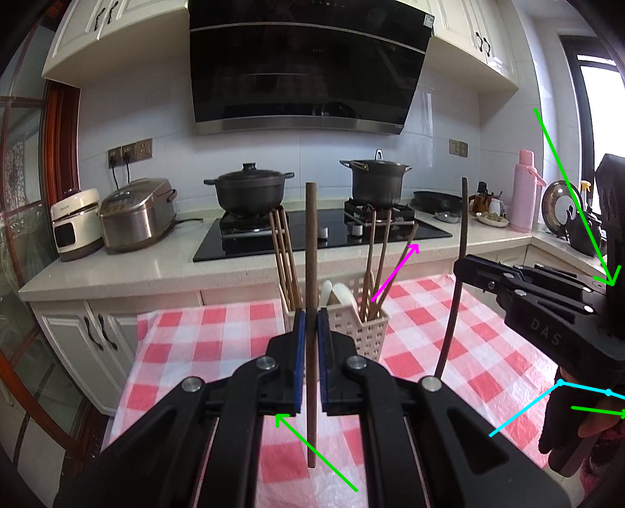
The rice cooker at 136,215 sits 59.6 centimeters from the camera.
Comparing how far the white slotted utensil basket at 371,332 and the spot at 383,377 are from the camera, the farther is the white slotted utensil basket at 371,332.
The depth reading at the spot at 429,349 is 39.2 centimeters.
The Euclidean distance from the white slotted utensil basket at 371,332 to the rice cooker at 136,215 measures 72.2 centimeters.
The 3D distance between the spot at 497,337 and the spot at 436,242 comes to 35.3 centimeters.
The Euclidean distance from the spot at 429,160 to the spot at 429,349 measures 113.8 centimeters.
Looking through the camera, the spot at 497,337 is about 38.5 centimeters away.
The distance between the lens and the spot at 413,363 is 36.4 centimeters.
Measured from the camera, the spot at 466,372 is 32.2 centimeters away.
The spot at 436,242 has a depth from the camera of 66.2 centimeters.
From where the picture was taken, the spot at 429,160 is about 116.3 centimeters away.
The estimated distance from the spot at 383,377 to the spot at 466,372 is 38.9 centimeters.
